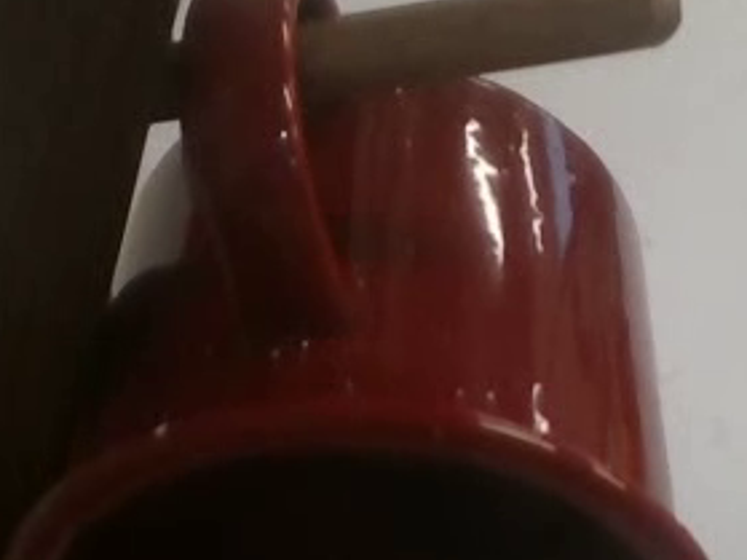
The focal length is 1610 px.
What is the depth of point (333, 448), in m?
0.194
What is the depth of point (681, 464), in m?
0.381
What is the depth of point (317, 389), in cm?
19.3
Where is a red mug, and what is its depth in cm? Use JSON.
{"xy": [357, 537], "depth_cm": 26.5}
